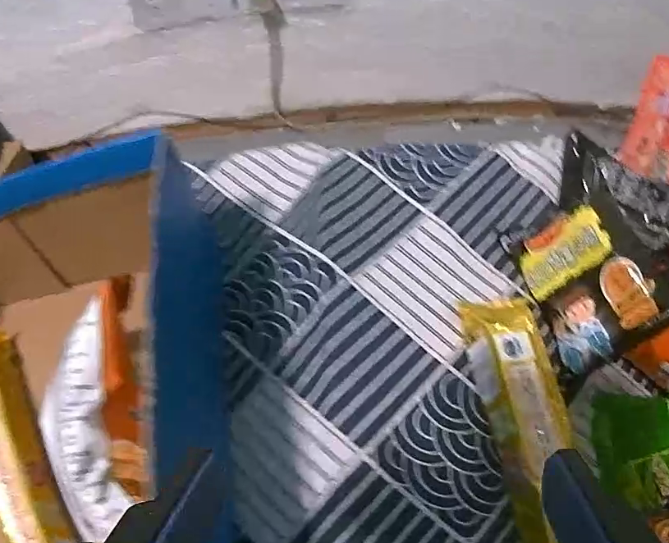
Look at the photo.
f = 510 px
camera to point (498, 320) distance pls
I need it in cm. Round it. about 26 centimetres
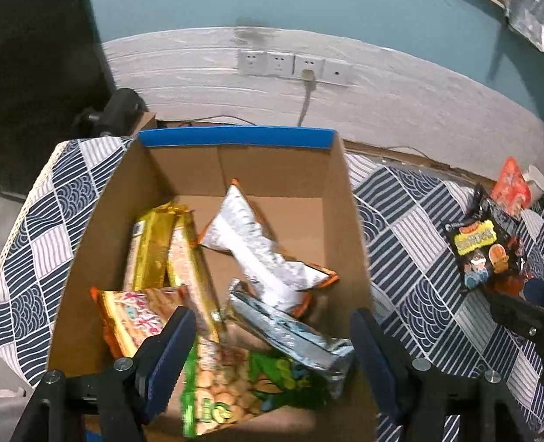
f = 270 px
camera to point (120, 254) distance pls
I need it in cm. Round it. about 24 centimetres
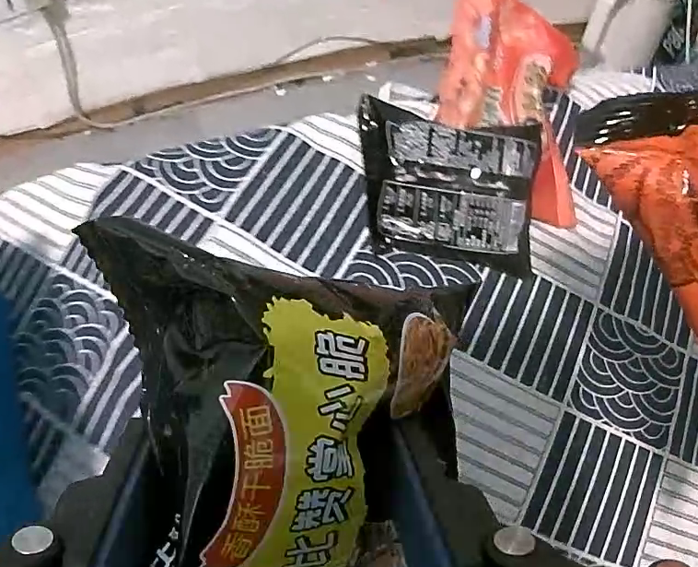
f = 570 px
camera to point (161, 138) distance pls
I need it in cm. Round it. about 83 centimetres
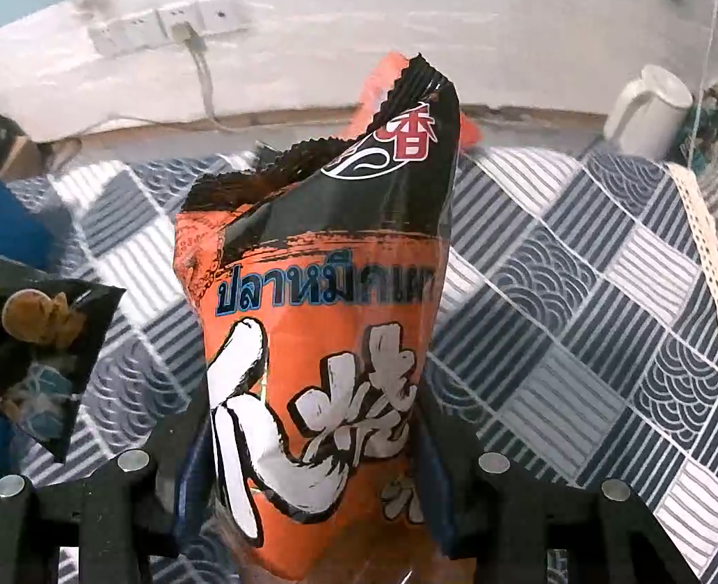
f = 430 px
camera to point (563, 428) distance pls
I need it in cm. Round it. about 26 centimetres
